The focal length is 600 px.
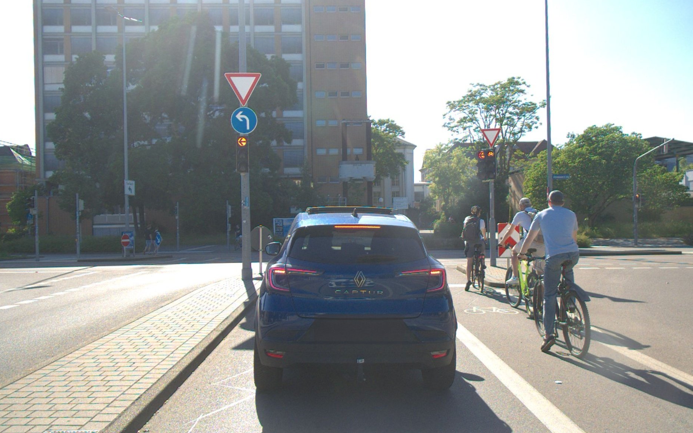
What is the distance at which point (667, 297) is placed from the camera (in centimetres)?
1142

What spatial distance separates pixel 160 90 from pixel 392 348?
48.4 meters

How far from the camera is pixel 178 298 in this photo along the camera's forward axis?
10.3 metres

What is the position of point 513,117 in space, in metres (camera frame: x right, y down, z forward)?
(17.93, -10.13, 64.04)

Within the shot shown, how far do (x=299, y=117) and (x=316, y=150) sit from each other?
184 inches

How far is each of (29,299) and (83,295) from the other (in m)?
1.05

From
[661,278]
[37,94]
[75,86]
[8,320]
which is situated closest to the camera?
[8,320]

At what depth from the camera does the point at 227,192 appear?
170 feet

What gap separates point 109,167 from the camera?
164ft

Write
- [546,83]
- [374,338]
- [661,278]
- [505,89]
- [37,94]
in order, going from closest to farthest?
1. [374,338]
2. [661,278]
3. [546,83]
4. [505,89]
5. [37,94]

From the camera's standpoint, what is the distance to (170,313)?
8.88 metres

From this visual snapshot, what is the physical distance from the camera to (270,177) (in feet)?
211

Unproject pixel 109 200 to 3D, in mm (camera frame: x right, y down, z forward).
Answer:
(-21178, -1398, 53629)

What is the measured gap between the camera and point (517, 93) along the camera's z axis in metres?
65.6

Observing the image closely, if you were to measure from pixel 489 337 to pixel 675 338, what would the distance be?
240 cm

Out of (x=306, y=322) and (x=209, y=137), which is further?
(x=209, y=137)

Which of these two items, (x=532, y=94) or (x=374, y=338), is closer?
(x=374, y=338)

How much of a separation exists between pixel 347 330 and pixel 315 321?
0.27 meters

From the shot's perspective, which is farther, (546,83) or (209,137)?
(209,137)

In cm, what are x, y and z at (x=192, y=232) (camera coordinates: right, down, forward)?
(-1486, 152, 5796)

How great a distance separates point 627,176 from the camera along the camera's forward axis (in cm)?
4109

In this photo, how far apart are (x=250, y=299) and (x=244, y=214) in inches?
1707

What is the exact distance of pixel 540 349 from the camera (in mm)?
7054
